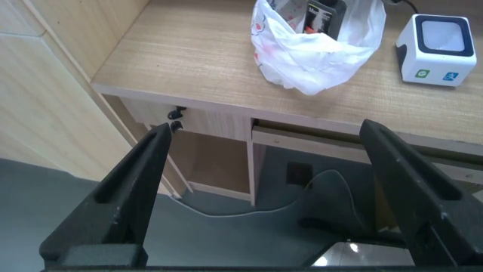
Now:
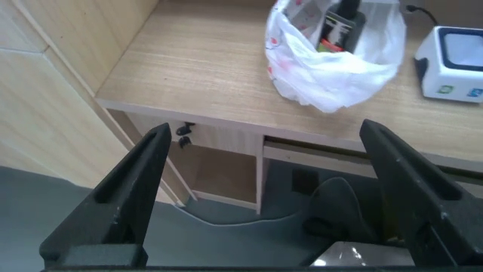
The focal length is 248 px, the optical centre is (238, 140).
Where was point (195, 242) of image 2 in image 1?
[190, 233]
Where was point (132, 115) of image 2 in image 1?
[126, 101]
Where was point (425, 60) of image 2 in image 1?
[404, 46]
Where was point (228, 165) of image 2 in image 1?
[223, 157]
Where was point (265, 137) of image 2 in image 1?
[253, 121]
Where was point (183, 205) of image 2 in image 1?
[180, 196]
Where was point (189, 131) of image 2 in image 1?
[180, 115]
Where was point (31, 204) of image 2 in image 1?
[31, 196]
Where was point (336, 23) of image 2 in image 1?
[318, 10]
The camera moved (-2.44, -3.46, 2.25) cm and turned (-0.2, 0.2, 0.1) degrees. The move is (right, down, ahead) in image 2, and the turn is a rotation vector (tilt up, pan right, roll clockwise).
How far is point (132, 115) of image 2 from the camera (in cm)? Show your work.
Match in image 1: (126, 101)
Lens distortion: small
With the camera's turn undone = (126, 101) rotated by (0.2, -0.2, -0.1) degrees = (125, 100)
Parallax in y = 100 - 115 = -15 px
Pixels from centre = 100 - 140 = -40 px
Depth = (focal length * move down - pixels from centre * move ahead) / parallax = (248 * (-3.46) - (-40) * 2.25) / (-15) = (-858.08 - (-90)) / (-15) = -768.08 / (-15) = 51.2 cm
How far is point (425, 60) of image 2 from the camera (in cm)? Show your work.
Match in image 1: (404, 46)
Lens distortion: small
With the camera's turn undone = (404, 46) rotated by (0.2, -0.2, -0.1) degrees = (403, 45)
Parallax in x = 403 - 425 = -22 px
Pixels from centre = 403 - 238 = 165 px
Depth = (focal length * move right - pixels from centre * move ahead) / parallax = (248 * (-2.44) - 165 * 2.25) / (-22) = (-605.12 - 371.25) / (-22) = -976.37 / (-22) = 44.4 cm
